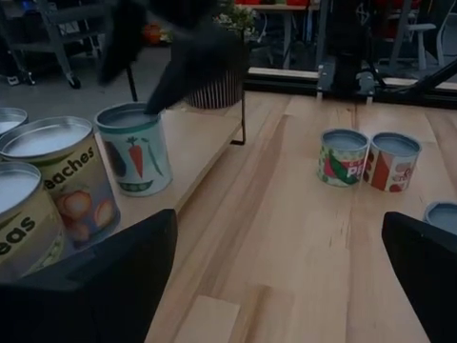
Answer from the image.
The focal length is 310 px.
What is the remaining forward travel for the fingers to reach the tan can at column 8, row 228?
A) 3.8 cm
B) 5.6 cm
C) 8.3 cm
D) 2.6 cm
B
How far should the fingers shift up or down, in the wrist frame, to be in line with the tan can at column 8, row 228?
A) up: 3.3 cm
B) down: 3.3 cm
B
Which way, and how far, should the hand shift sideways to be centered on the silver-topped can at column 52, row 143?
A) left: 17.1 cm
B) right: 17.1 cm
A
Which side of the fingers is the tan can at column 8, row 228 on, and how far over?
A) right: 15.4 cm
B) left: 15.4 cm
B
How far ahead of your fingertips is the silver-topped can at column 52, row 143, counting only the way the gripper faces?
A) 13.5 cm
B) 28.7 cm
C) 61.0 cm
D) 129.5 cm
A
